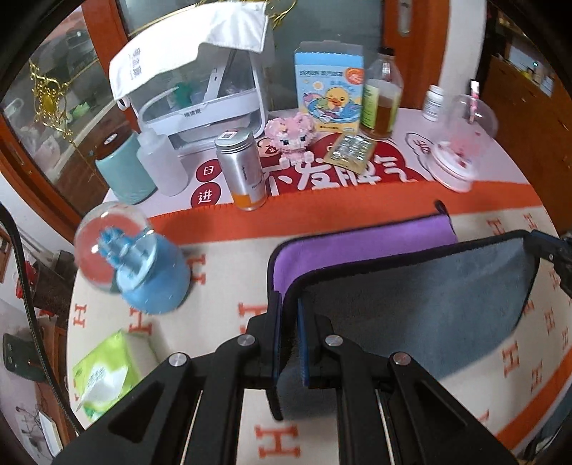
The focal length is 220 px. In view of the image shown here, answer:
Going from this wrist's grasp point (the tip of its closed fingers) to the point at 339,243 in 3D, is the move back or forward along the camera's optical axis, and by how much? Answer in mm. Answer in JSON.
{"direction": "forward", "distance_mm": 140}

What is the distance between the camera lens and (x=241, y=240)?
29.6 centimetres

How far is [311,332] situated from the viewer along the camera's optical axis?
0.278ft

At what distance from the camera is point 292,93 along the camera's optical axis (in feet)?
1.586

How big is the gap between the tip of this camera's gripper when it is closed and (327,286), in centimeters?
3.1

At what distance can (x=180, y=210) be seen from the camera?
336 millimetres

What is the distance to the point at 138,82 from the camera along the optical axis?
0.741ft

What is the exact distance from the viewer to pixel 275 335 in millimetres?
83

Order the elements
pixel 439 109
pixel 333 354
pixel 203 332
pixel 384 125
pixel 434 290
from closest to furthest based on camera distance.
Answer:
pixel 333 354, pixel 434 290, pixel 203 332, pixel 384 125, pixel 439 109

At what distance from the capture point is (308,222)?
299mm

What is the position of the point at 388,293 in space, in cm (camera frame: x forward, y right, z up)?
(14.1, 7.4, -3.7)

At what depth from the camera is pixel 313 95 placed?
342 millimetres

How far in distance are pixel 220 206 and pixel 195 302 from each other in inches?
5.96

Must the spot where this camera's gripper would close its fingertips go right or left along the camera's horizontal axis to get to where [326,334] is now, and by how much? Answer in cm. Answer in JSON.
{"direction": "right", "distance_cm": 1.7}

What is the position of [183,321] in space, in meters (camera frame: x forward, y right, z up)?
(0.244, -0.127, -0.100)

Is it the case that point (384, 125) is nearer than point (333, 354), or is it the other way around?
point (333, 354)

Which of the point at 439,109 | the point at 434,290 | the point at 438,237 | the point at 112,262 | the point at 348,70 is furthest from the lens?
the point at 439,109

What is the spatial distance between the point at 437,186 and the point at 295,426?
16.49 inches

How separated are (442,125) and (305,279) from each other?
62.1 centimetres

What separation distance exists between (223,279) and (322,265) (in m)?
0.124

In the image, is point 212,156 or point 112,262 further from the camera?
point 212,156

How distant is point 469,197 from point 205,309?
47.8cm

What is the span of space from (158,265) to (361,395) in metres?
0.229

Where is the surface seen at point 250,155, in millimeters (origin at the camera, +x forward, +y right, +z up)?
(249, -41, 104)

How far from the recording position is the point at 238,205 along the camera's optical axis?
31.2 centimetres

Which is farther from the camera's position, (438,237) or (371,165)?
(371,165)

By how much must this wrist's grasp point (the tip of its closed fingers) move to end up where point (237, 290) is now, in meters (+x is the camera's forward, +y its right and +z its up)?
(0.129, -0.056, -0.024)
